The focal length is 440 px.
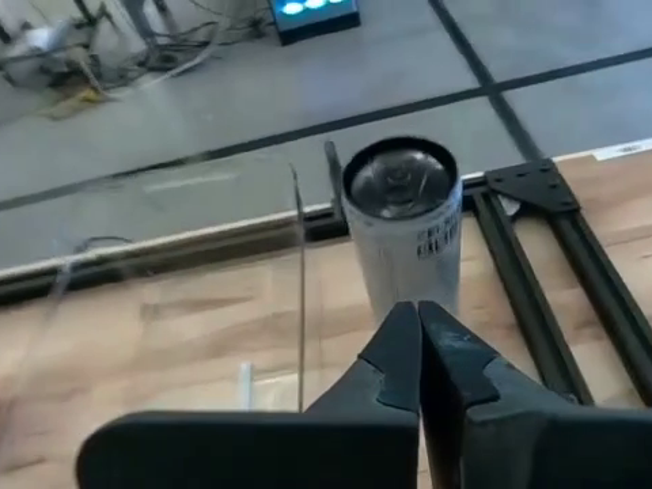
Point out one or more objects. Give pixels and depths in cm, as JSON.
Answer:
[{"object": "dark grey can", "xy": [401, 216], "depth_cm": 18.9}]

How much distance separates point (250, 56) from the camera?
243.0cm

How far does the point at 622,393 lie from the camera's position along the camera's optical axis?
0.840 ft

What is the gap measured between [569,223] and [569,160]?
92mm

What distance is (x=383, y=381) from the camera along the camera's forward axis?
66 millimetres

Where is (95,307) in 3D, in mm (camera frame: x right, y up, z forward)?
(-199, -55, 404)

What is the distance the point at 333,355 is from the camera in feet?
1.058

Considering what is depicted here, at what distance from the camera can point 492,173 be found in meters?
0.368

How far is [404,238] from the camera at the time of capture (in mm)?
195

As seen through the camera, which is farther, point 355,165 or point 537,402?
point 355,165

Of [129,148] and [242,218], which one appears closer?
[242,218]

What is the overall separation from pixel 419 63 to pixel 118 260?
1940 mm

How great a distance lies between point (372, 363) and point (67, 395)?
14.21 inches

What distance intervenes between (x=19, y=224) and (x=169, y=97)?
91.4 centimetres

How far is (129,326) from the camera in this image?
15.08 inches

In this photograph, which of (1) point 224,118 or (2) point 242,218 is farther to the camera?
(1) point 224,118

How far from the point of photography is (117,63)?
2.696m

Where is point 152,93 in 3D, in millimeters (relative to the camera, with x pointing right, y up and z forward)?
(-900, 795, 2406)
